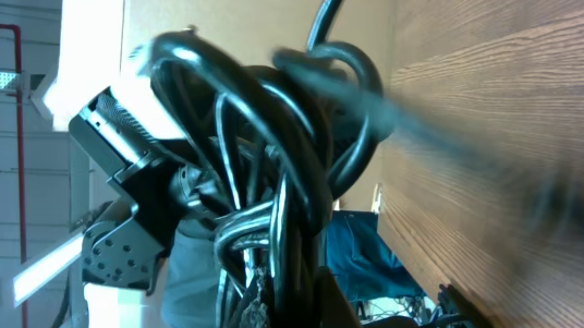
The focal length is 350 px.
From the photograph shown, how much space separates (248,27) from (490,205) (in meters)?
0.69

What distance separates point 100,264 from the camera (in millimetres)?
280

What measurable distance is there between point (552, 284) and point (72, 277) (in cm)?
356.1

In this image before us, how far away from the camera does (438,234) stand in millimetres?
600

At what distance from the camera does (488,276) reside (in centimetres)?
45.6

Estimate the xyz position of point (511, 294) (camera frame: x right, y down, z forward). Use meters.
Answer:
(0.259, 0.154, 0.409)

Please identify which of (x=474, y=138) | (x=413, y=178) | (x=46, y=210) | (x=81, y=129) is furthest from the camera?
(x=46, y=210)

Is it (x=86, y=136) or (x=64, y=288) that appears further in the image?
(x=64, y=288)

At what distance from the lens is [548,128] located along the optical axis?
14.18 inches

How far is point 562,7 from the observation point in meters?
0.34

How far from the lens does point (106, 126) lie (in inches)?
9.88

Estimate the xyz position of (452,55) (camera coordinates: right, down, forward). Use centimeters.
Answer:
(26.9, -18.2, 57.4)

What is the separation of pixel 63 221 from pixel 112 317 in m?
3.18

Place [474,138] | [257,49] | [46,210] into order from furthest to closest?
[46,210]
[257,49]
[474,138]

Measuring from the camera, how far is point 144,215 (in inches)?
10.64

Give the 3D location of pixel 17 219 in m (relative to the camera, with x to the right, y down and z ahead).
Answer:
(-2.165, 0.438, 2.883)

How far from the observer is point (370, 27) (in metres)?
0.90

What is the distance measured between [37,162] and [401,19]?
3051 mm

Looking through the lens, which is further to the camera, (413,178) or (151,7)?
(151,7)

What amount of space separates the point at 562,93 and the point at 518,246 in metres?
0.18

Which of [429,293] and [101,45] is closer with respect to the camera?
[429,293]

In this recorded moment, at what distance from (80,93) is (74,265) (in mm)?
2794

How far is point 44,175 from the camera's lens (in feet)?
9.43
